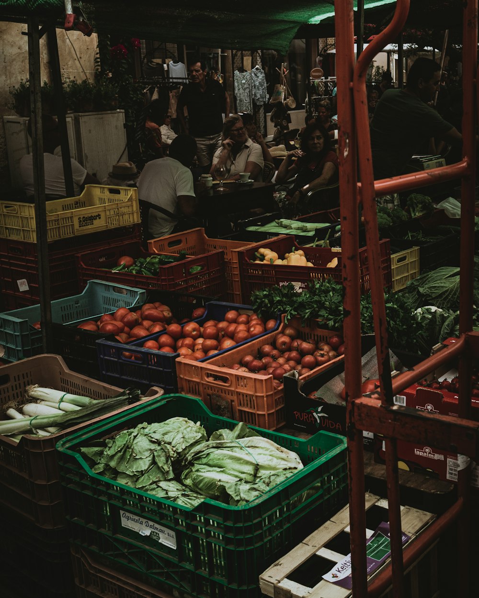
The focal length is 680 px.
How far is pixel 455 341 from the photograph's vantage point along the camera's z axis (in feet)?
7.75

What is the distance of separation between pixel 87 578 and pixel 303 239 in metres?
3.88

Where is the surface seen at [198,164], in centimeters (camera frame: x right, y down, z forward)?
(-72, -233, 1182)

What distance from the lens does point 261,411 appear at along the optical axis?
3342 millimetres

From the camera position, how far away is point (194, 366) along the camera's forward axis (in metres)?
3.58

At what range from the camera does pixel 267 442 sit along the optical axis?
3.00 meters

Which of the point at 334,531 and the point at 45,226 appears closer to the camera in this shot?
the point at 334,531

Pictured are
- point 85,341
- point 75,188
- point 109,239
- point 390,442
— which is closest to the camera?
point 390,442

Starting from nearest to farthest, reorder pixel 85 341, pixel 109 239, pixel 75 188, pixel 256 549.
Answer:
pixel 256 549 → pixel 85 341 → pixel 109 239 → pixel 75 188

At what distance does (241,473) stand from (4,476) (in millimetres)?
1221

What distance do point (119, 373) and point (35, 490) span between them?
3.24 feet

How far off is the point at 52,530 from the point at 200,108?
934cm

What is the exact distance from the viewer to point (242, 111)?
19.5 meters

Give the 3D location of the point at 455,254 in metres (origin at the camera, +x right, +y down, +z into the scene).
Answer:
(2.02, -0.42, 6.39)

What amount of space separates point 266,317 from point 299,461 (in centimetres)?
178

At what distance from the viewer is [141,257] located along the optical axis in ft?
19.7

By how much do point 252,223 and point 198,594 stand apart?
15.9 ft

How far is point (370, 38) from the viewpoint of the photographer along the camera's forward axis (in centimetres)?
1403

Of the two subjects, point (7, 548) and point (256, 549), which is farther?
point (7, 548)

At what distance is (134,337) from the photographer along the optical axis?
4465 millimetres

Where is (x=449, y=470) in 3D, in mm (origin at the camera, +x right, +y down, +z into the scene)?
(848, 695, 2756)

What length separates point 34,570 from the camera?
10.7 feet

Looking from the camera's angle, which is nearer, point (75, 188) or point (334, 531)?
point (334, 531)
